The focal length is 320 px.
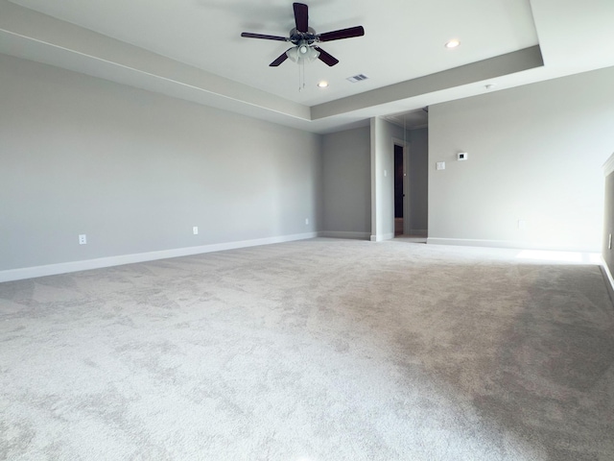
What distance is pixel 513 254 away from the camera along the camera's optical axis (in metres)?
4.39

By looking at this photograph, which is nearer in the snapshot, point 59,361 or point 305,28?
point 59,361

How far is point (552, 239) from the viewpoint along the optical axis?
462cm

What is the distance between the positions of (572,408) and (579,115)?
481 centimetres

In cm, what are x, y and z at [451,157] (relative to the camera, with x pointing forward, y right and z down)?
(544, 247, -126)

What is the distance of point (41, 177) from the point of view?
3.62 meters

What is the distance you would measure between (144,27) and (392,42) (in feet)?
9.12

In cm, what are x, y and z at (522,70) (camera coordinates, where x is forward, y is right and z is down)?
(411, 278, -206)

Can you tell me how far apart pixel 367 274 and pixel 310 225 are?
413cm

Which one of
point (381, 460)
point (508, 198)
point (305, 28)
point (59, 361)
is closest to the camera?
point (381, 460)

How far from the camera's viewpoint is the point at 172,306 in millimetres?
2383

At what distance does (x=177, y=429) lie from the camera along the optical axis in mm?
1052

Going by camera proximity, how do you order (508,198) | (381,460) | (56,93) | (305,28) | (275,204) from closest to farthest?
(381,460)
(305,28)
(56,93)
(508,198)
(275,204)

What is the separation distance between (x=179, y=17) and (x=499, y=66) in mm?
3976

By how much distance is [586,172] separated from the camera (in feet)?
14.3

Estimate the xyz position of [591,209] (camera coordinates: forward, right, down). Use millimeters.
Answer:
(4332, 3873, -281)

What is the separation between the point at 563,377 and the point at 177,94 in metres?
5.18

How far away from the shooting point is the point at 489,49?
4.01m

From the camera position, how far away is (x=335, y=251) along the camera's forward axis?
16.7 ft

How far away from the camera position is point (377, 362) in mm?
1485

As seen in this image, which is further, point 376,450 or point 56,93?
point 56,93

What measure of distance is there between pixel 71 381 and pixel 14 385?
22 centimetres

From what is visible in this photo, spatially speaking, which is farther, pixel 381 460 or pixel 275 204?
pixel 275 204
